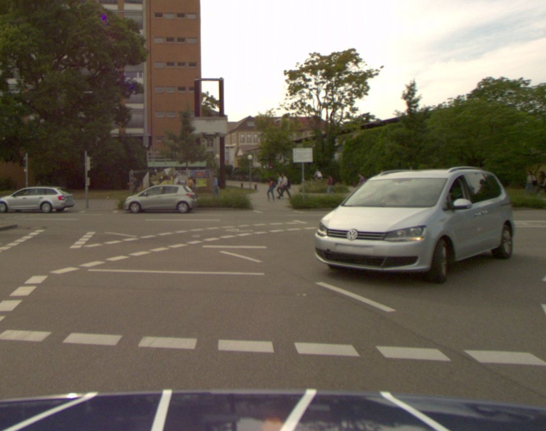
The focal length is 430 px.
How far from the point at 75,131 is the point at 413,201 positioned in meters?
28.7

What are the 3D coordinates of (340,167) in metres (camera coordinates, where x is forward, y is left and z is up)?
(57.04, -7.71, 6.24)

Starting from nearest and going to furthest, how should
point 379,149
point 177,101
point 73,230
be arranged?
point 73,230, point 379,149, point 177,101

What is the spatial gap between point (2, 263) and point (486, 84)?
33.9 m

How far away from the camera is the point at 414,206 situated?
885 cm

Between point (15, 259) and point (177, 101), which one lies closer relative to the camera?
point (15, 259)

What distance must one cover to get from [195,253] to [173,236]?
3.07 meters

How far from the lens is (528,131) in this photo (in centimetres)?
2907

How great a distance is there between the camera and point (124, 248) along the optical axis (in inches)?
409

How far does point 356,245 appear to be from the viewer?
6975 mm

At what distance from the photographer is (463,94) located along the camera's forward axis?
3367cm

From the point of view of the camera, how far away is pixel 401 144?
24575 mm

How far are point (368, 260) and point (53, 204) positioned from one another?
19171mm

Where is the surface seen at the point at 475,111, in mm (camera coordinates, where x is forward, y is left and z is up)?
(32035, -12791, 7067)

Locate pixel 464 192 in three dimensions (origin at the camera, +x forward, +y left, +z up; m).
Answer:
(8.31, -3.10, 0.44)

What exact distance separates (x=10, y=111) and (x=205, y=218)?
64.2 feet

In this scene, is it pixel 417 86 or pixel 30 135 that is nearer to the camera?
pixel 417 86

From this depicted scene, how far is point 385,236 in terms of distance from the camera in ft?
22.7

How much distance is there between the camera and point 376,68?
54760mm

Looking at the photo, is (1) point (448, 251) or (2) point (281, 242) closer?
(1) point (448, 251)

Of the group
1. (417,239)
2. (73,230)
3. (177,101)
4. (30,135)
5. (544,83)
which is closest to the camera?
(417,239)

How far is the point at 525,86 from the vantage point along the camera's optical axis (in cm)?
3184

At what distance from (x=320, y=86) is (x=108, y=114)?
3005cm
